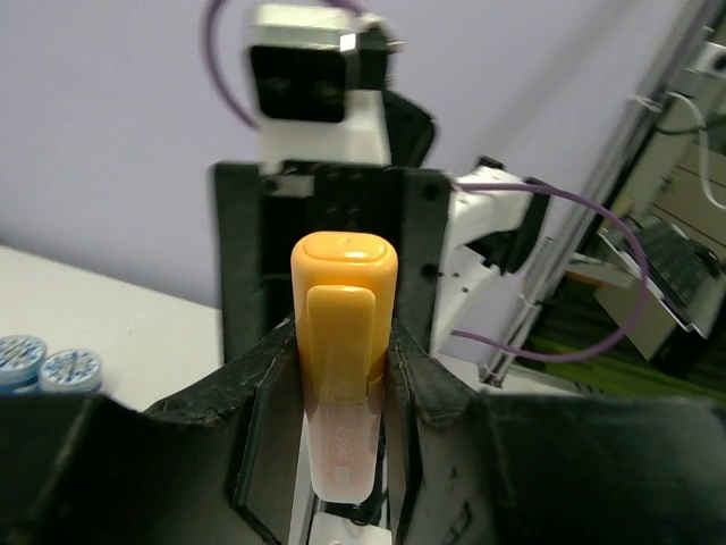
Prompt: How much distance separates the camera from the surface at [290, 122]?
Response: Roughly 195 mm.

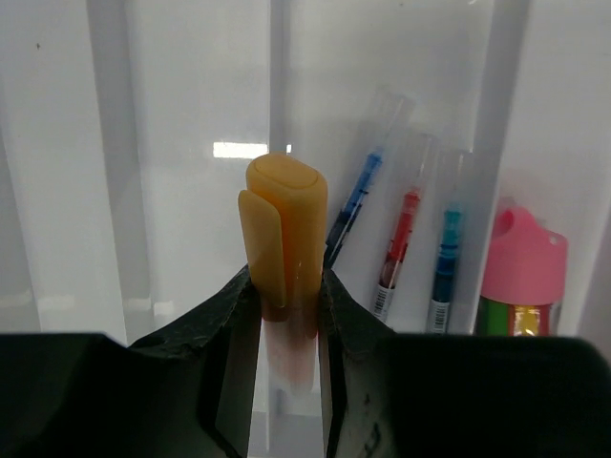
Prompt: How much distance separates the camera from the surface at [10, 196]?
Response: Roughly 220 mm.

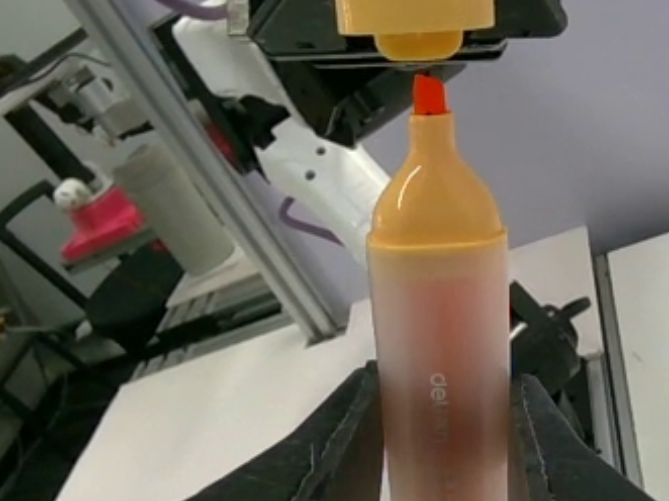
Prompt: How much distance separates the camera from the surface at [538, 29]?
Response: Roughly 170 mm.

